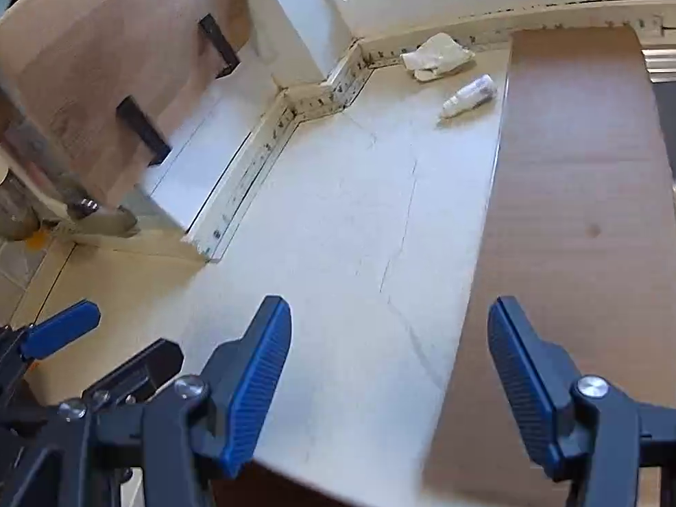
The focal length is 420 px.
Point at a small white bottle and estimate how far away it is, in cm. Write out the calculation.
Location: (468, 97)
Opposite edges: (439, 116), (494, 83)
Apparent span = sqrt((494 - 439)**2 + (116 - 83)**2) = 64 px
Actual span ~ 7.4 cm
Distance = focal length * actual span / apparent span = 420 * 7.4 / 64 = 48.6 cm
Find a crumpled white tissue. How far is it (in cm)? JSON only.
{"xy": [437, 55], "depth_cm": 52.0}
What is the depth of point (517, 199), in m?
0.35
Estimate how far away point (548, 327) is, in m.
0.27
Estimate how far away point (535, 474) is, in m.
0.21
